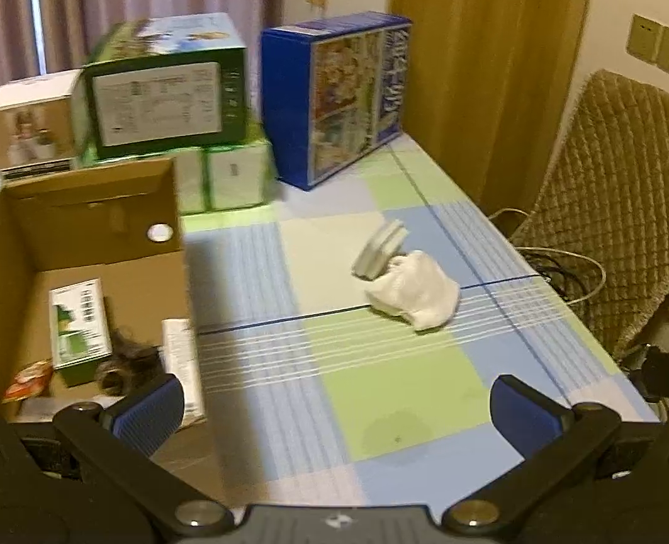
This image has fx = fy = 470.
1. Is the distance from the camera to the blue milk carton located at [345, 95] greater than the distance to pixel [179, 113]?
yes
2. Depth estimate for pixel [333, 104], please. [centimetres] Digits only.
63.6
3. How far apart are the green-white packet located at [78, 318] and the padded chair located at [634, 205] in real space, point to point (centimetres)? Digits only.
94.3
4. Which one's further back, the crumpled white cloth located at [417, 290] or pixel [503, 7]?
pixel [503, 7]
